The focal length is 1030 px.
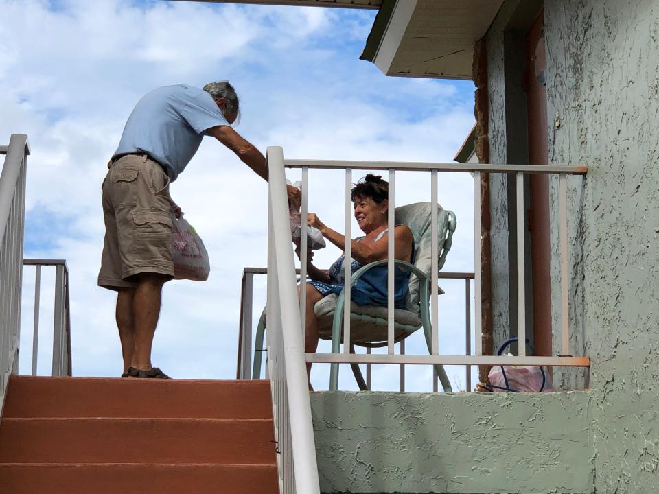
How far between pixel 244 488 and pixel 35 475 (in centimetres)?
74

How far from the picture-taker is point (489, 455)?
402cm

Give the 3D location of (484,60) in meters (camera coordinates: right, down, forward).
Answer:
(1.01, -1.21, 6.67)

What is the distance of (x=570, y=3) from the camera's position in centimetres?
459

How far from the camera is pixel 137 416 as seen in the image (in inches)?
157

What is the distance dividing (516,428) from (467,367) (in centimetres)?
238

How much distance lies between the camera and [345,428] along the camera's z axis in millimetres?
4012

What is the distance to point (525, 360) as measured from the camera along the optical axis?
4086 millimetres

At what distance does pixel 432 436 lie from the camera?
4.02 meters

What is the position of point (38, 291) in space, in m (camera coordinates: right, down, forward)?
(-1.85, 0.28, 6.52)

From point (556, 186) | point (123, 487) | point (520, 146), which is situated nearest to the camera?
point (123, 487)

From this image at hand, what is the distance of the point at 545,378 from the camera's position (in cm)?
448

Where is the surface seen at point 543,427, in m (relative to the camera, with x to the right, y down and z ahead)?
(0.84, 0.71, 4.06)

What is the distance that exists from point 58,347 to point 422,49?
3.15 meters

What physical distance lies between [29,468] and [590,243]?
2.33 meters

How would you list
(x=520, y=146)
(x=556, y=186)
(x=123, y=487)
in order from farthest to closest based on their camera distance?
(x=520, y=146) > (x=556, y=186) > (x=123, y=487)

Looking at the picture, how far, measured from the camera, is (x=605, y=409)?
3994mm

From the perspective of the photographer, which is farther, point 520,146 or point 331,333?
point 520,146

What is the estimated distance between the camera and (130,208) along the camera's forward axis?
4.43 metres

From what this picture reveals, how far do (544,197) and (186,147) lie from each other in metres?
2.11

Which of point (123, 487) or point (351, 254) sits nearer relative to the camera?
point (123, 487)

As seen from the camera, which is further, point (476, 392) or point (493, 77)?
point (493, 77)

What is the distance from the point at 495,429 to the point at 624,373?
547mm
